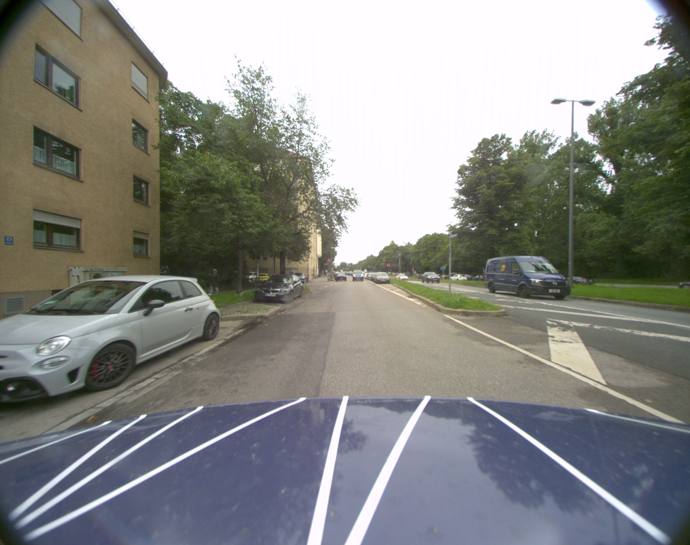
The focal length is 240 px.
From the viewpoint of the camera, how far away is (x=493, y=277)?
17.0 metres

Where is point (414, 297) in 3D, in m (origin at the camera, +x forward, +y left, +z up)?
(13.93, -3.91, -1.28)

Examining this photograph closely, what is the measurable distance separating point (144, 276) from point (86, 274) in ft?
11.6

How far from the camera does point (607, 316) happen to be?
27.0ft

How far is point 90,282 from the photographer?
9.35 metres

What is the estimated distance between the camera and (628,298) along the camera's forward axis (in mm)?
11449

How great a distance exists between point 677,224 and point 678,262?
16.9m

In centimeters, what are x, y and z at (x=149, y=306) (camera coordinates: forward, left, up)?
(456, 370, -58)

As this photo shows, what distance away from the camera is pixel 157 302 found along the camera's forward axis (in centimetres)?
463

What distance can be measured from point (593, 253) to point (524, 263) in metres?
40.0

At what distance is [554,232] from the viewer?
45841 mm

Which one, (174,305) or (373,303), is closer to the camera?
(174,305)

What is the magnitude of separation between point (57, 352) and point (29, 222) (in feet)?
29.5

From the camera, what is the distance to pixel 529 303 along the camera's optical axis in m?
11.4

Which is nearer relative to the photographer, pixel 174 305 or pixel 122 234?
pixel 174 305

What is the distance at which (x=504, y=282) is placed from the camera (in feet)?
50.7

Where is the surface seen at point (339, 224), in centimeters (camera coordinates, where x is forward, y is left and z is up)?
(2231, 66, 467)

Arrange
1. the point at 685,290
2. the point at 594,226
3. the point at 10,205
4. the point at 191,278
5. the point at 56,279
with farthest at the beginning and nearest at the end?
the point at 594,226
the point at 191,278
the point at 56,279
the point at 10,205
the point at 685,290

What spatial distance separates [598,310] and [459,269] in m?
74.8

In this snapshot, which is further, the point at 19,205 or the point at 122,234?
the point at 122,234

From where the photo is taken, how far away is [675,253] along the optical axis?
32673 mm

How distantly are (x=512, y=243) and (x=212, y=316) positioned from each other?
27552mm

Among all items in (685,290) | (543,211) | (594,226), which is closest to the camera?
(685,290)
